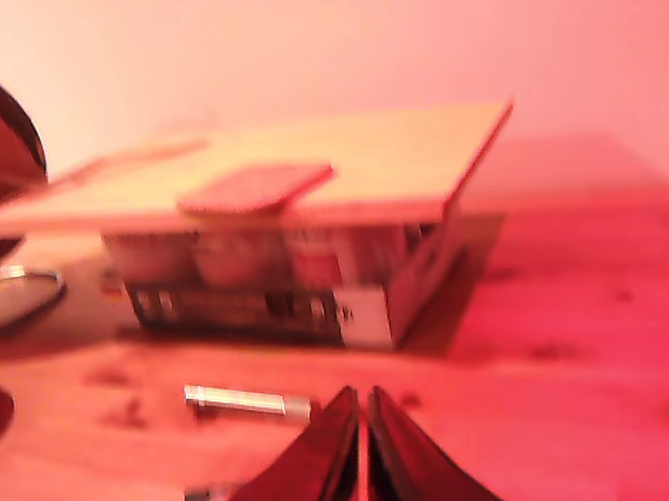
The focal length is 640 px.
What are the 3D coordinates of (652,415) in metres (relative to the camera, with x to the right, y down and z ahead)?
(0.197, 0.102, 0.395)

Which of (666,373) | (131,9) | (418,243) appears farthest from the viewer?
(131,9)

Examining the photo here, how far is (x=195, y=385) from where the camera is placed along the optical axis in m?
0.53

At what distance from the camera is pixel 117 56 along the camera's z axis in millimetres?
951

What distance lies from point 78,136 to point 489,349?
79.7 cm

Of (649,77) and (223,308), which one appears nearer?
(223,308)

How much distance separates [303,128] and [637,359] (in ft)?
1.39

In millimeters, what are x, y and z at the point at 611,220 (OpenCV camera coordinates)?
(292, -31, 677)

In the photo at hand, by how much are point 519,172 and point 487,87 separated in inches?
4.53

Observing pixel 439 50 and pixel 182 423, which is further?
pixel 439 50

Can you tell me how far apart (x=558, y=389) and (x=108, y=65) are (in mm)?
802

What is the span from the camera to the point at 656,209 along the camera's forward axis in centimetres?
68.2

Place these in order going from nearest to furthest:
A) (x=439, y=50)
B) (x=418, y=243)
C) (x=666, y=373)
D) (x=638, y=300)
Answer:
(x=666, y=373) < (x=638, y=300) < (x=418, y=243) < (x=439, y=50)

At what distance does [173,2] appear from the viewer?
87.9 centimetres

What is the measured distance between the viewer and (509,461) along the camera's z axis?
382 millimetres

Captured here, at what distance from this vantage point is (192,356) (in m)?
0.57

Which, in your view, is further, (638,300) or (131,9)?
(131,9)

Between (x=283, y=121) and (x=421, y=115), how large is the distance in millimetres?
273

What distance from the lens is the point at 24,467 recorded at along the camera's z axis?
472mm

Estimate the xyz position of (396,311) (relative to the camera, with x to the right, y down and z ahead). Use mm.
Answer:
(51, 50, 527)

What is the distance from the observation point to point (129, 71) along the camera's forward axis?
95.4 centimetres

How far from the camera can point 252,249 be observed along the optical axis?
0.56 metres

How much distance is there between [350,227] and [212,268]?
14.1cm
